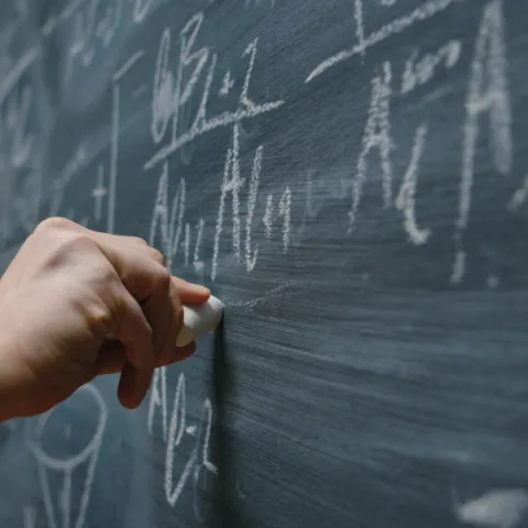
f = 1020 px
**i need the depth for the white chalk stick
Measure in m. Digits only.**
0.431

